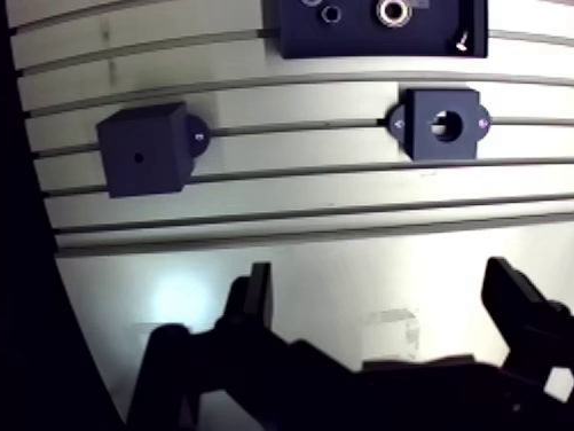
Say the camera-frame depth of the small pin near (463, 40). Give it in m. 0.396m
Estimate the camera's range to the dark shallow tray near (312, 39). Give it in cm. 40.9cm
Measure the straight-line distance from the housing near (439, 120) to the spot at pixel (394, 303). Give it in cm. 23.3cm
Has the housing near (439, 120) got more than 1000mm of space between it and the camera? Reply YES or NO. NO
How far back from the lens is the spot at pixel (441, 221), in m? 0.505m
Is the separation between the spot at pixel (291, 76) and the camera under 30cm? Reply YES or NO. NO
